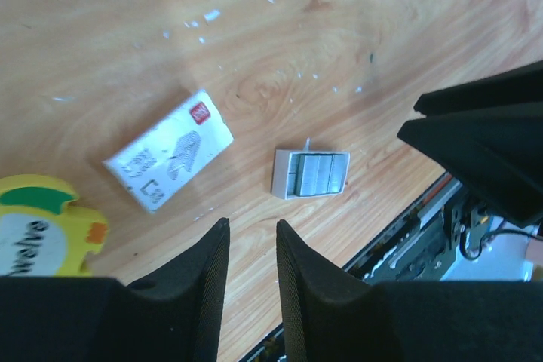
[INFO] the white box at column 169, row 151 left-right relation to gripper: left
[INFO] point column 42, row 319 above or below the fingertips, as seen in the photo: below
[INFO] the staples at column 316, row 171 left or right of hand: right
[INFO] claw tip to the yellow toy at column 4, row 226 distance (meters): 0.094
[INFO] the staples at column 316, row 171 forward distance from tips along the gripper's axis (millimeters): 61
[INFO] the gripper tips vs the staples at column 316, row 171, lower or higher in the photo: lower
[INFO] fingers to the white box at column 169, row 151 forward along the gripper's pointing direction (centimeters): 2.2
